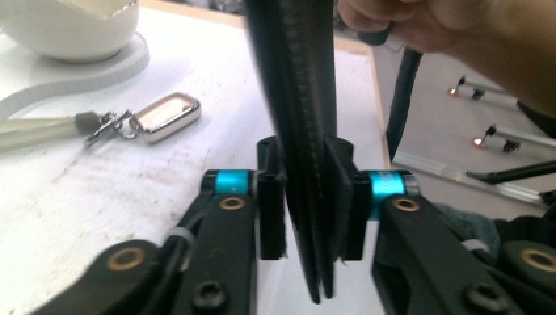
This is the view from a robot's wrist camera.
Operator: Give me a length estimate for the silver key fob at (175, 110). Measure in m. Number only.
Robot: 0.065
Operator: Estimate the camera's range to the silver key fob at (175, 110). Measure in m. Number only.
Robot: 0.277
